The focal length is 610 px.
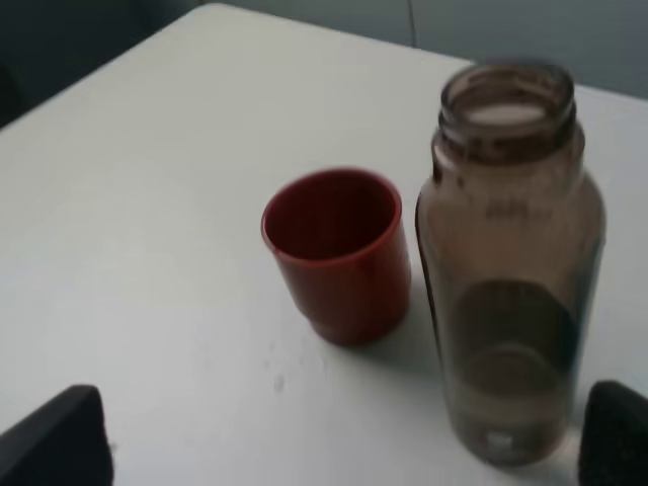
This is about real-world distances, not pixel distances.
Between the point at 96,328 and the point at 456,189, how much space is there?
31.8cm

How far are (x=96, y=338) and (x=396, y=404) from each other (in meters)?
0.212

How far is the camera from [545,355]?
23.9 cm

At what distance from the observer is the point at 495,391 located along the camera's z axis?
26.0cm

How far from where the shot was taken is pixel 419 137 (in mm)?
511

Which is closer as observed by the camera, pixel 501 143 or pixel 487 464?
pixel 501 143

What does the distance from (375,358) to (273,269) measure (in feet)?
0.349

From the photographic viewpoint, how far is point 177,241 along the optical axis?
474 mm

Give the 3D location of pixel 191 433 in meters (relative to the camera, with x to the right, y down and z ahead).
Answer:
(-0.079, 0.111, 0.363)

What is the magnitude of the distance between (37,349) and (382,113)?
32.9cm

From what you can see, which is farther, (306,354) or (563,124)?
(306,354)

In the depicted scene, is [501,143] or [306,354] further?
[306,354]

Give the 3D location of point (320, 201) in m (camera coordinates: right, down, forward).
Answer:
(-0.004, -0.026, 0.375)

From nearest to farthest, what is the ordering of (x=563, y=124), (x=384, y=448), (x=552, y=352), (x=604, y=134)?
(x=563, y=124), (x=552, y=352), (x=384, y=448), (x=604, y=134)

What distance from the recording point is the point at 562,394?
27.0 centimetres

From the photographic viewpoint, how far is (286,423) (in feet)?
1.164

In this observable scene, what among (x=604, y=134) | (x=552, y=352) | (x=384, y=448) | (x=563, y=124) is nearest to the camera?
(x=563, y=124)

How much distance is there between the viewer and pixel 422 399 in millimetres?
347

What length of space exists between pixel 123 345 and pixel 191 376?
0.060m

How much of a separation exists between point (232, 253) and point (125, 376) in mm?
113

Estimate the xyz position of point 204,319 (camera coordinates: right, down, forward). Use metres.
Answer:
(-0.083, 0.051, 0.417)

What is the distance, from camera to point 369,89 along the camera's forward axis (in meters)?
0.567

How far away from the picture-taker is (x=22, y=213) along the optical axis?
534mm
